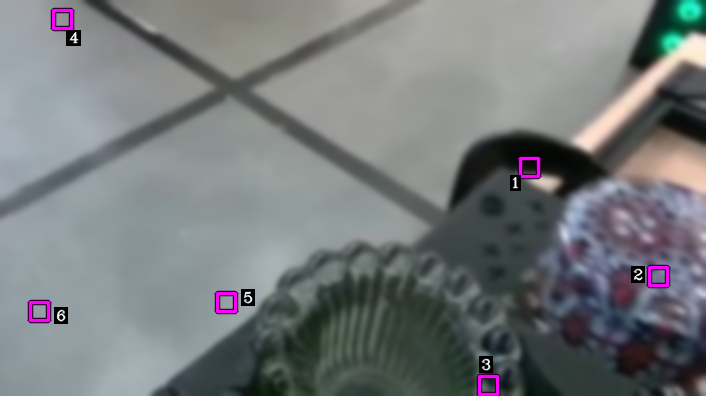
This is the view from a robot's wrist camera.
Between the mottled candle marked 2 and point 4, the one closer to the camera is the mottled candle marked 2.
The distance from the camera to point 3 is 8.5 centimetres.
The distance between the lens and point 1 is 45.3 centimetres.
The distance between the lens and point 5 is 136.6 centimetres.
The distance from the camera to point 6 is 129.3 centimetres.
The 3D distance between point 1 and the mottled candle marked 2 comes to 29.2 centimetres.
